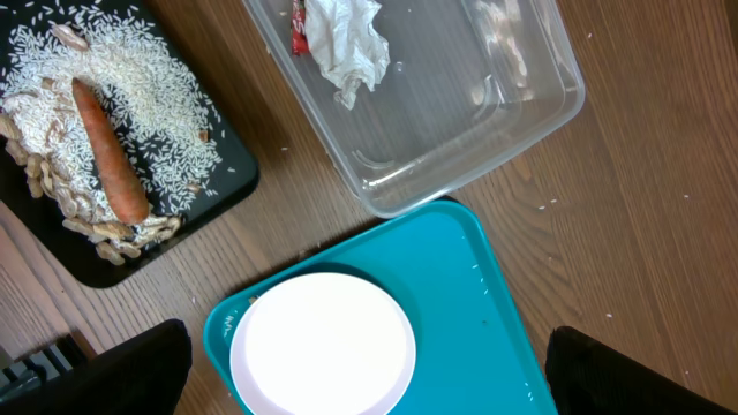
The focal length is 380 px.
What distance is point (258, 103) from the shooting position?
0.342 metres

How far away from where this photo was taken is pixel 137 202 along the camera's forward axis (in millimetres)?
319

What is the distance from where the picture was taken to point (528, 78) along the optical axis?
1.214 ft

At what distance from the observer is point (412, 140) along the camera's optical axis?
1.203ft

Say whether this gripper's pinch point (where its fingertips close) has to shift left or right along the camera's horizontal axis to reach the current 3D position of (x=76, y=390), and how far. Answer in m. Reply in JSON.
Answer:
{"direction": "left", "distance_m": 0.047}

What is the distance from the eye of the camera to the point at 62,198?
1.071ft

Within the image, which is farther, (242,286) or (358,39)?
(242,286)

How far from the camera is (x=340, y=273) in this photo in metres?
0.361

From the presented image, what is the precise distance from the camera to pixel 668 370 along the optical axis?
1.524ft

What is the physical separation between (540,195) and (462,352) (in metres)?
0.193

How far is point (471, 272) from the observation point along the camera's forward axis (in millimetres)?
402

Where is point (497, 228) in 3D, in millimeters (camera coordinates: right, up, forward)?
(135, -21, 399)

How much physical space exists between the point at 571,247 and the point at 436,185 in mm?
183

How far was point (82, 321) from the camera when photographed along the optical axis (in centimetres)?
35.7

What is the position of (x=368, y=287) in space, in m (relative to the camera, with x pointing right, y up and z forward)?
(-0.002, -0.078, 0.371)

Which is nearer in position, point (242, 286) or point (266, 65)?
point (266, 65)

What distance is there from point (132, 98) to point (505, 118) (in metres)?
0.344

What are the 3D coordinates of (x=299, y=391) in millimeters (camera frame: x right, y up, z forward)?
(-75, -190, 387)

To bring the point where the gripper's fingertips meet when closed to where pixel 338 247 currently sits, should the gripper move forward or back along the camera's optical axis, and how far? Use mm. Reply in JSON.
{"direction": "forward", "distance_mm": 268}

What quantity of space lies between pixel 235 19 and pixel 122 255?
0.241 metres

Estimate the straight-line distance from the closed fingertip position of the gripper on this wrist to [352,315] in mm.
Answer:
294

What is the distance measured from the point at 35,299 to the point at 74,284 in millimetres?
38

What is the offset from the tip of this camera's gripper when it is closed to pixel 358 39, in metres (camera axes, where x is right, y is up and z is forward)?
(-0.009, 0.169, 0.203)

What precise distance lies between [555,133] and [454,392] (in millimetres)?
307
